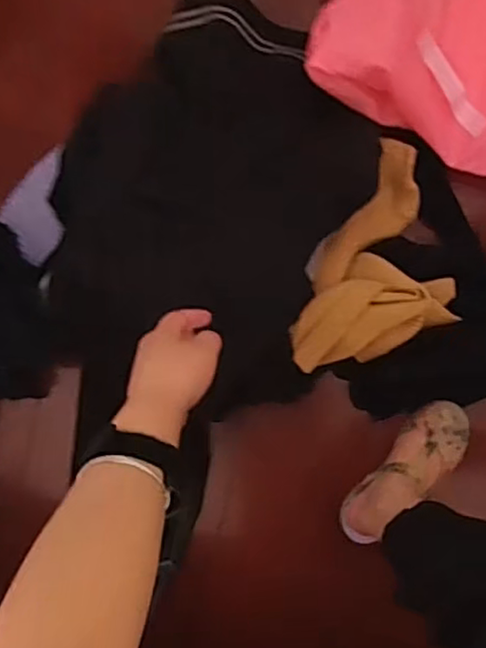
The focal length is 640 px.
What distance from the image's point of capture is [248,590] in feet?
2.95

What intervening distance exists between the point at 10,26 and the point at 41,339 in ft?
1.46

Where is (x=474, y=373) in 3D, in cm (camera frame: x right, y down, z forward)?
(33.1, 7.2, 86.5)

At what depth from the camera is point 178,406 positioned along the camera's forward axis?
0.47 m

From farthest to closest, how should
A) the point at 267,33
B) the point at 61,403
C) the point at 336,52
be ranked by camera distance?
the point at 61,403 → the point at 267,33 → the point at 336,52

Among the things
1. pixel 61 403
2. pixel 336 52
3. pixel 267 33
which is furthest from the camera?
pixel 61 403

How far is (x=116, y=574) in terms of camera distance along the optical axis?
0.34 metres

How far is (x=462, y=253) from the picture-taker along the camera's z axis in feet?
2.83

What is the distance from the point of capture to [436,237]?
2.877ft

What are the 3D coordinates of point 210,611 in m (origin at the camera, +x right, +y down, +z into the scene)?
(-0.040, 0.398, 0.862)

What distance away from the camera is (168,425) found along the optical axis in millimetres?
458

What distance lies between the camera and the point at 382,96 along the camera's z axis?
80.8 centimetres

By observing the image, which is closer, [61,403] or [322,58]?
[322,58]

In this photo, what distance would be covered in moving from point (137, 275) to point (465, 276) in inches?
16.99

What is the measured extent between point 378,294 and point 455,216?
7.26 inches

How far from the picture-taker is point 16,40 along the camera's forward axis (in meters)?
0.99

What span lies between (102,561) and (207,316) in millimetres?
287

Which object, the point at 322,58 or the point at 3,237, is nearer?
the point at 322,58

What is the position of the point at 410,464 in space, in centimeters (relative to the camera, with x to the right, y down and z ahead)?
(23.1, 19.2, 83.0)

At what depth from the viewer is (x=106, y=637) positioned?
12.48 inches

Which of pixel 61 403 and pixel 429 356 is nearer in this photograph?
pixel 429 356

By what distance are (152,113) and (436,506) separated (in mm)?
553

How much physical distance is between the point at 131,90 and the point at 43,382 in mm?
395
